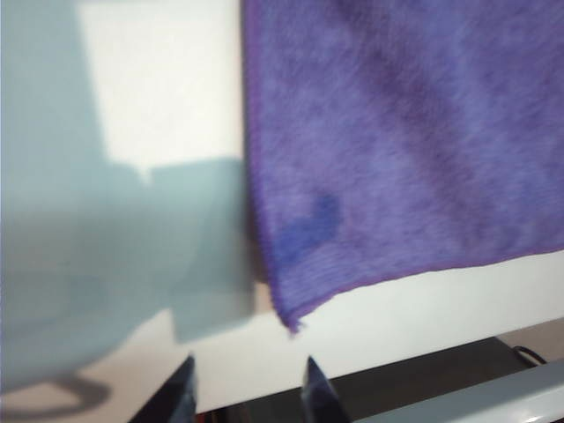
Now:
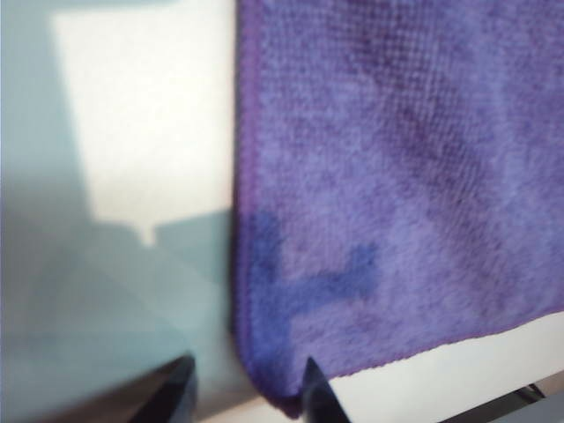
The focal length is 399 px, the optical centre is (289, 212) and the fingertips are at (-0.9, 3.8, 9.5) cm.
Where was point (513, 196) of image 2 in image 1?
[477, 132]
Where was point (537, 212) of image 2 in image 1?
[507, 152]
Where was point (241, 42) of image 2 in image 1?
out of view
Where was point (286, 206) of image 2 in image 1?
[284, 128]
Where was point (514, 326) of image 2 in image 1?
[495, 261]
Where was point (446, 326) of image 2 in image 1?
[431, 253]
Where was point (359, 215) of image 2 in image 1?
[345, 140]
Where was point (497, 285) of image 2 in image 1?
[473, 214]
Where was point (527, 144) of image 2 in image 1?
[492, 90]
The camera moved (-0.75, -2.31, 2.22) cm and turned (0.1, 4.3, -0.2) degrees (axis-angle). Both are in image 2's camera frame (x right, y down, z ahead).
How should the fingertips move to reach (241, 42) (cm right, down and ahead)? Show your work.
Match in image 1: out of view, so can't triangulate
Estimated depth ≈ 7.5 cm
Right of the camera = (x - centre x) × depth / focal length = (241 - 289) × 7.5 / 399 = -0.9 cm
Down from the camera = (y - centre y) × depth / focal length = (42 - 212) × 7.5 / 399 = -3.2 cm
From the fingertips = (right, down, depth) - fingertips = (-0.9, -3.2, 7.5) - (-0.9, 3.8, 9.5) = (0.0, -7.0, -2.0) cm
Between the fingers? no
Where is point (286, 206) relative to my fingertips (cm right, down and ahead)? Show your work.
Match in image 1: (284, 128)
Lens distortion: small
Corrected for the turn = (284, 128) rotated by (-0.1, -4.3, 0.2) degrees = (254, 128)
Disparity in y = 128 - 206 = -78 px
Pixels from centre = 128 - 212 = -84 px
Depth = (focal length × move down - pixels from centre × move ahead) / disparity = (399 × (-2.31) - (-84) × 2.22) / (-78) = (-921.69 - (-186.48)) / (-78) = -735.21 / (-78) = 9.4 cm
Right of the camera = (x - centre x) × depth / focal length = (286 - 289) × 9.4 / 399 = -0.1 cm
Down from the camera = (y - centre y) × depth / focal length = (206 - 212) × 9.4 / 399 = -0.1 cm
From the fingertips = (right, down, depth) - fingertips = (-0.1, -0.1, 9.4) - (-0.9, 3.8, 9.5) = (0.8, -3.9, -0.1) cm
Between the fingers? no
